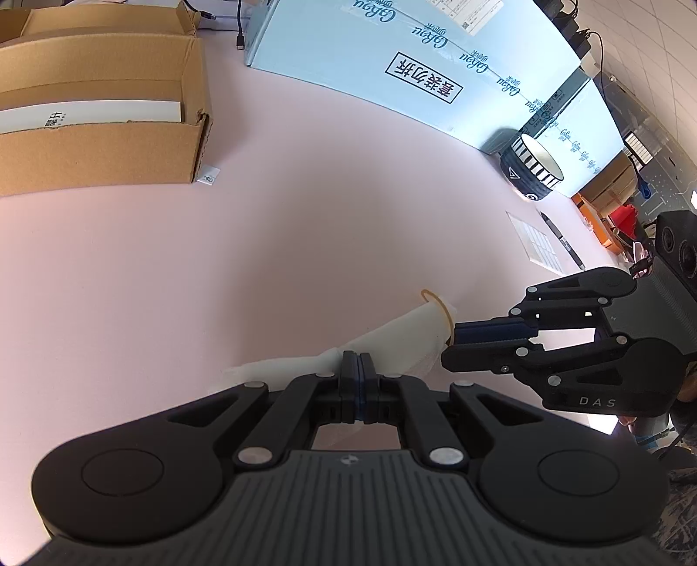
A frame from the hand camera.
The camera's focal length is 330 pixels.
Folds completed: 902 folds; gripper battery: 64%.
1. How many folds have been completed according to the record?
902 folds
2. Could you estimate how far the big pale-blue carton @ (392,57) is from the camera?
0.349m.
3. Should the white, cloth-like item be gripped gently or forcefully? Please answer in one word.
Gently
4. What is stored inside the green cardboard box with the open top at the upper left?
The open cardboard box at the upper left is brown, not green, and a white item is visible inside it.
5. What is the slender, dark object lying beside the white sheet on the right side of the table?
It appears to be a pen.
